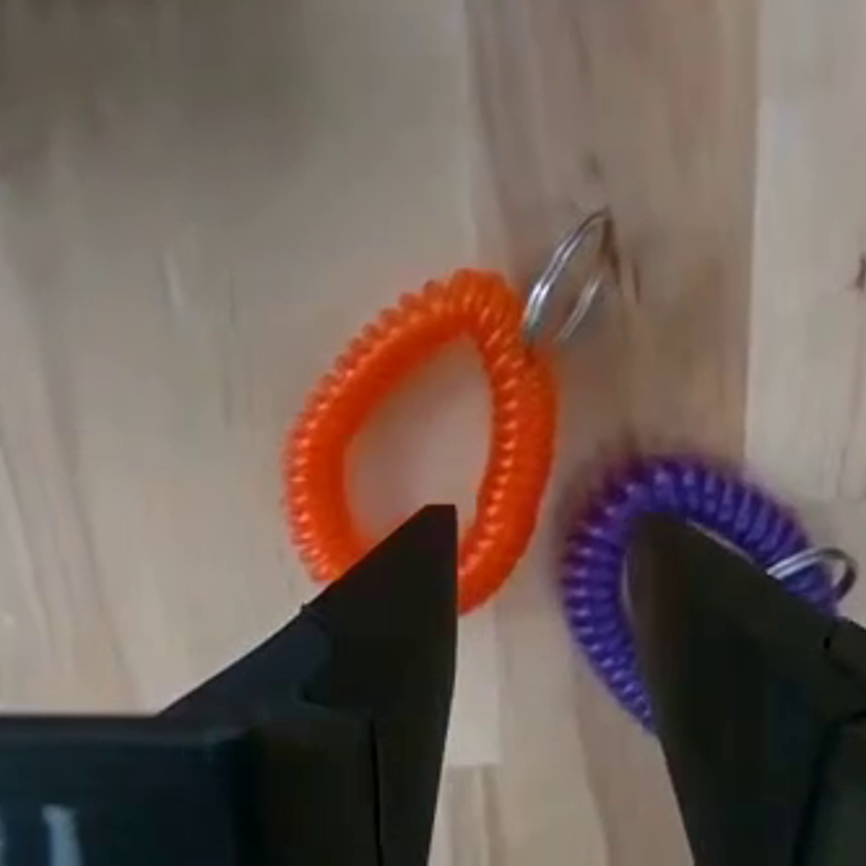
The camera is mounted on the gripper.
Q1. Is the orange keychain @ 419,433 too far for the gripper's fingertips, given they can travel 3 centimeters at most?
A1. Yep.

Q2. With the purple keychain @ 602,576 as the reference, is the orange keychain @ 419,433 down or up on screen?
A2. Up.

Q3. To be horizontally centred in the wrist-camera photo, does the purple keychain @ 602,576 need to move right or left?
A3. Left.

